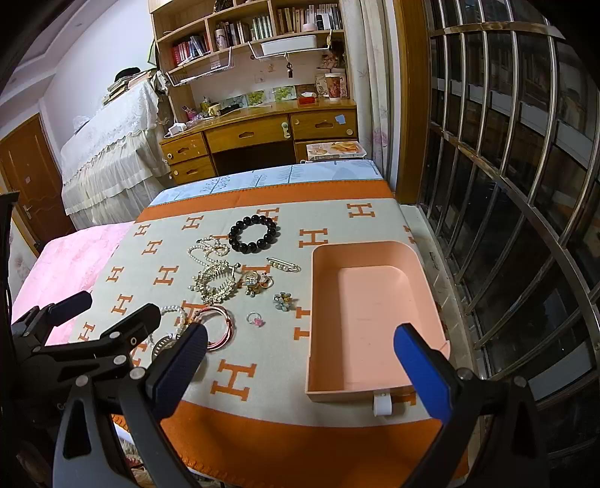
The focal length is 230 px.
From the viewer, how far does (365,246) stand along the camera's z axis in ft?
0.916

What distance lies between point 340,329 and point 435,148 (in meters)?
0.811

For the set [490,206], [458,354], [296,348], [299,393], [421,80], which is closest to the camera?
[299,393]

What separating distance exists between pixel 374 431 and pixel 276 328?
0.161m

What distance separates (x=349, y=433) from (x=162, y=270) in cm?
38.5

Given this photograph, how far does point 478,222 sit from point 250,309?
2.020 ft

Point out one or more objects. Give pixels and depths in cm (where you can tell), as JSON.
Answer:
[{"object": "empty pink drawer tray", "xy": [375, 315], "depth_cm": 25.2}, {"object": "barred window", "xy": [506, 188]}]

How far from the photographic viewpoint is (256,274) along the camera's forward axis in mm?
323

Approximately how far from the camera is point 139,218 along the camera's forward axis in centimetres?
53.2

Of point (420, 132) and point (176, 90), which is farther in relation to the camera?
point (176, 90)

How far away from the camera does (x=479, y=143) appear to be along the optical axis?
40.7cm

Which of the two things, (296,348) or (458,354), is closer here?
(296,348)

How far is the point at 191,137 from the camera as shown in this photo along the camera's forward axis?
1084 millimetres

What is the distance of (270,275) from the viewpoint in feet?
1.056

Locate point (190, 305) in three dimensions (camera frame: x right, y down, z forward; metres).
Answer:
(-0.162, 0.068, 0.302)

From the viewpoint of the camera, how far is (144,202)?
4.279 feet

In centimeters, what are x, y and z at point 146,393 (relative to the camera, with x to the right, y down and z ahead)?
(-5.4, 4.7, 5.7)

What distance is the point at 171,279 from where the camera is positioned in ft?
1.127
